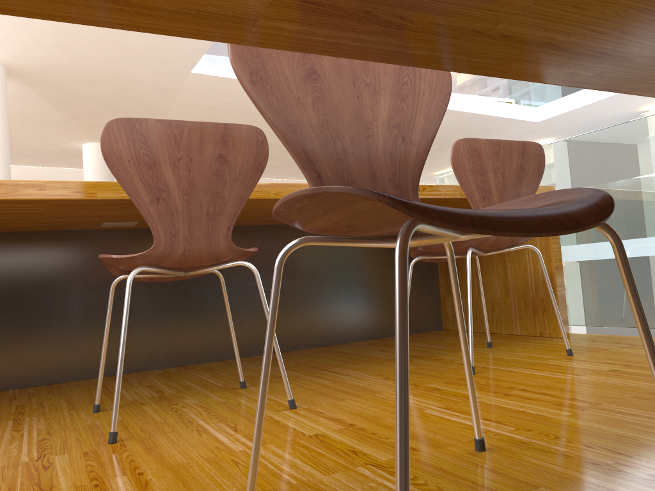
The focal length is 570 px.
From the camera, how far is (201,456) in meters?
1.04

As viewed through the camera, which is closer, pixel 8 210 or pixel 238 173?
pixel 238 173

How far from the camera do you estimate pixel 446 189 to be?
2.02m

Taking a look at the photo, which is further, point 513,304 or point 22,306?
point 513,304

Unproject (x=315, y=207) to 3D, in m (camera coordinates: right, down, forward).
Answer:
(-0.01, -0.04, 0.61)

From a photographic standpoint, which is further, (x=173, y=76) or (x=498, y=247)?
(x=173, y=76)

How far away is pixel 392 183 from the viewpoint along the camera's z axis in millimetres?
864

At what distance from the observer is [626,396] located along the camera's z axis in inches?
48.9

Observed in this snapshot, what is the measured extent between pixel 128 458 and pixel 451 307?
79.0 inches

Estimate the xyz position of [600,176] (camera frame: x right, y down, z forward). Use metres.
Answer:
(1.06, -0.27, 2.20)

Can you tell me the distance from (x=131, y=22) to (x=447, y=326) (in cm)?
252

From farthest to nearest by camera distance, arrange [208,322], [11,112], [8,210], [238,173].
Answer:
[11,112] → [208,322] → [8,210] → [238,173]

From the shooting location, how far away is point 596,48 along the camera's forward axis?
682mm

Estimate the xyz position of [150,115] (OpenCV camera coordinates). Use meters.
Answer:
(-2.37, -1.74, 7.59)

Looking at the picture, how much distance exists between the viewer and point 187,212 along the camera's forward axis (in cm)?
131

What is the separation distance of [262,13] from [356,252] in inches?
85.4

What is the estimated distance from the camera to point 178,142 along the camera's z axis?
4.23 feet

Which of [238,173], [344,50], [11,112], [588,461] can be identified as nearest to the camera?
[344,50]

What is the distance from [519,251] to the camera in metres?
2.40

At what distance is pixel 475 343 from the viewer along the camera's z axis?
2.27 m

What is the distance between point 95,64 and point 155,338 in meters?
4.67

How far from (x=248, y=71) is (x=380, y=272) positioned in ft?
6.57

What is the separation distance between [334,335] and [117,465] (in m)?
1.61
